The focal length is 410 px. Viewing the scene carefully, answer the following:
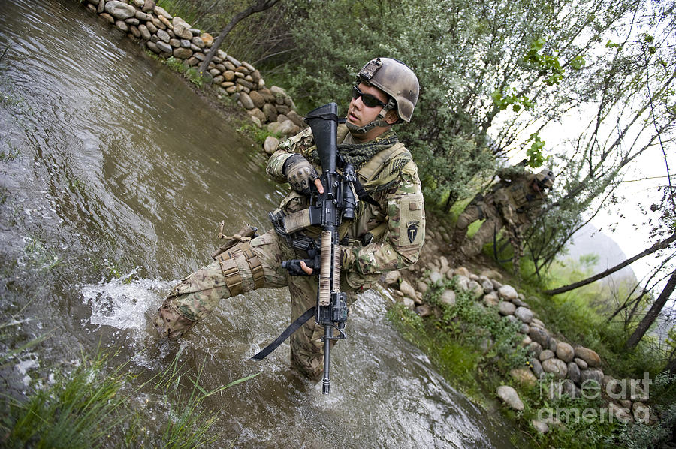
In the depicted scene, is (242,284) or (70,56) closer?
(242,284)

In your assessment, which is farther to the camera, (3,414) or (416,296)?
(416,296)

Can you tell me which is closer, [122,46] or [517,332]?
[517,332]

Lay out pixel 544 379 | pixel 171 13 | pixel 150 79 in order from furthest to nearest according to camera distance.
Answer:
pixel 171 13 → pixel 150 79 → pixel 544 379

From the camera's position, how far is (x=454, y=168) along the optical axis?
23.8 ft

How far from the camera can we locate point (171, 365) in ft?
8.65

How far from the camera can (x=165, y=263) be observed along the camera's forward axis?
11.9 ft

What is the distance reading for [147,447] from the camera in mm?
2148

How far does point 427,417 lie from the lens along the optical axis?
3.94m

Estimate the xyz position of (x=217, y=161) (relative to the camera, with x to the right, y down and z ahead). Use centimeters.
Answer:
(-180, -95, 620)

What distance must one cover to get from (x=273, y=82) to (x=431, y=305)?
659cm

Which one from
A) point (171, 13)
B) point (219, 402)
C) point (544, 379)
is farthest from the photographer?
point (171, 13)

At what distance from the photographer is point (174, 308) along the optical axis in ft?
8.69

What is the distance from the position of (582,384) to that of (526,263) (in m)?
2.98

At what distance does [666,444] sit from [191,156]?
6.67 m

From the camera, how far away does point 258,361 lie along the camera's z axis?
329 centimetres

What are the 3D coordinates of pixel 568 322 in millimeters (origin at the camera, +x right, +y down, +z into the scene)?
(3858, 1637, 6914)

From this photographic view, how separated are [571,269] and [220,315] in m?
9.86

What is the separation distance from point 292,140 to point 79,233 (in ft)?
5.86

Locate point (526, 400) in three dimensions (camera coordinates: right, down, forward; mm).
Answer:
(2368, 2217, 5211)

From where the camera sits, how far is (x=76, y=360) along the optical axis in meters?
2.27

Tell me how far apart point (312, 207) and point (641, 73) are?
711cm

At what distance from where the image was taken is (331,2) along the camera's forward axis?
907 centimetres
